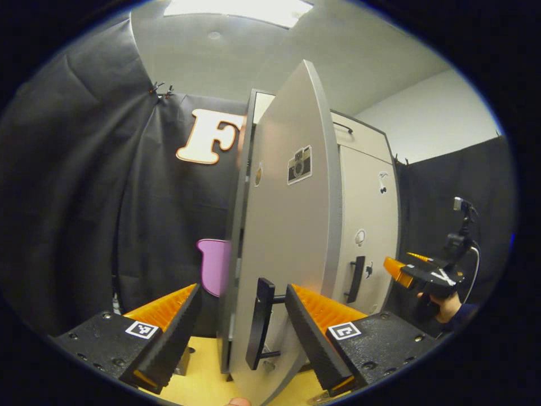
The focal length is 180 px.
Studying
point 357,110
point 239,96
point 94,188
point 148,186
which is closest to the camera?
point 94,188

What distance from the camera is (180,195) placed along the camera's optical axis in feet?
1.91

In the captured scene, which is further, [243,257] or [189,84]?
[189,84]

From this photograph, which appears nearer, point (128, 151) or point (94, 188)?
point (94, 188)

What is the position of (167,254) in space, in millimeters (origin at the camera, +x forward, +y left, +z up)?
(539, 360, -211)

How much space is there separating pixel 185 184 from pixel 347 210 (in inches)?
21.01

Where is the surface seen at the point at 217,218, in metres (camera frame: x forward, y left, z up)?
(0.608, 0.186, -0.062)

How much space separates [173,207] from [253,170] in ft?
1.28

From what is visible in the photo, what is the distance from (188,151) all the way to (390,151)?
0.76 metres

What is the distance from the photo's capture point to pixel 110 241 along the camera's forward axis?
377 millimetres

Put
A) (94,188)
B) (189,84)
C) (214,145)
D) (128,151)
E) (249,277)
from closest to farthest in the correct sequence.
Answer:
(249,277), (94,188), (128,151), (214,145), (189,84)

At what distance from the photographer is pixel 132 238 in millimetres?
470

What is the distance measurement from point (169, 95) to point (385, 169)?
980mm

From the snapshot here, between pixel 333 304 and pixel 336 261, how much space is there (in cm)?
3.9

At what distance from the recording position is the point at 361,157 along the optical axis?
18.63 inches

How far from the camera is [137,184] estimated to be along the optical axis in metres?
0.51

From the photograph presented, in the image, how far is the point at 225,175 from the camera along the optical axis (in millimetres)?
633

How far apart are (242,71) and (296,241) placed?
180.9cm

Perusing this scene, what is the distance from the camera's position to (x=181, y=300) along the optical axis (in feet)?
0.32

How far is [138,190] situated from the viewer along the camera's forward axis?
507 millimetres

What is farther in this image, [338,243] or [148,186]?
[148,186]

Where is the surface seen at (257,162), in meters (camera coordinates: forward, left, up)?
(0.327, 0.023, 0.087)

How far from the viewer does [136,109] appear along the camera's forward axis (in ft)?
1.44
